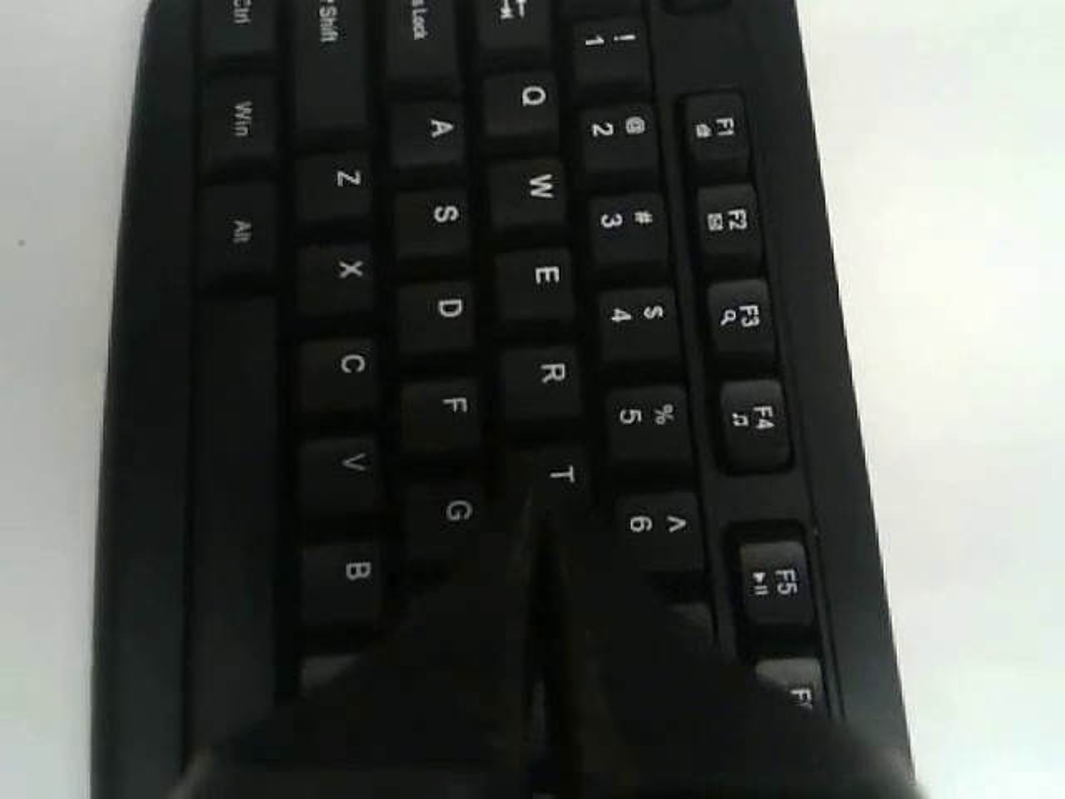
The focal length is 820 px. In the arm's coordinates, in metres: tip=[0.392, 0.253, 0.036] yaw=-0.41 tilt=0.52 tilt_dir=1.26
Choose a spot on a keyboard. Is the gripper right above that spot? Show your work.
Keyboard: at (450, 248)
Where the gripper would land: (545, 580)
Error right in the picture ≈ -0.020 m
Error up in the picture ≈ 0.060 m
Picture right, in the arm's axes = (cos(yaw), sin(yaw)) = (cos(-0.41), sin(-0.41)) = (0.917, -0.399)
Picture up, in the arm's axes = (-sin(yaw), cos(yaw)) = (0.399, 0.917)
Move = error right · picture right + error up · picture up = -0.020 · (0.917, -0.399) + 0.060 · (0.399, 0.917) = (0.006, 0.063) m
New position = tip + move = (0.392, 0.253) + (0.006, 0.063) = (0.398, 0.316) m
Length of the move = √(0.006² + 0.063²) = 0.063 m
Lined up (within 0.02 m)? 0.063 ≥ 0.02, so no
